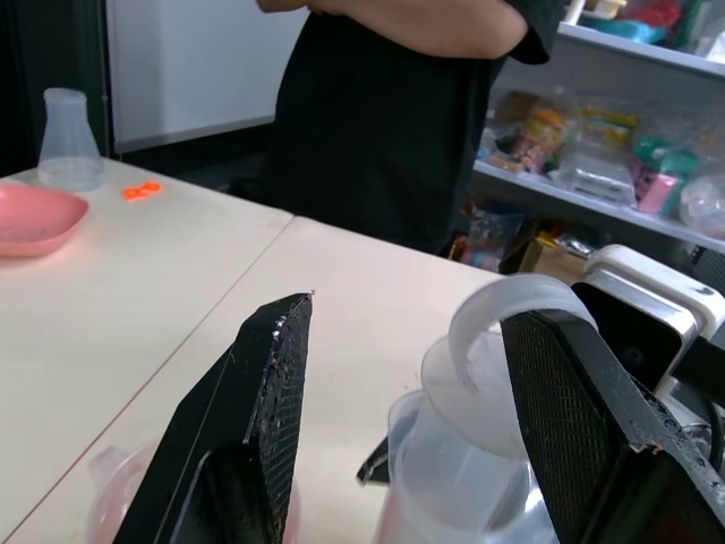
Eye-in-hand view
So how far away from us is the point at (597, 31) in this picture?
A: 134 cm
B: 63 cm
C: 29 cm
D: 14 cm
A: 134 cm
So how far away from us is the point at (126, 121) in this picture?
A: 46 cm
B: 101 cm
B: 101 cm
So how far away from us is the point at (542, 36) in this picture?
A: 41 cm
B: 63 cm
B: 63 cm
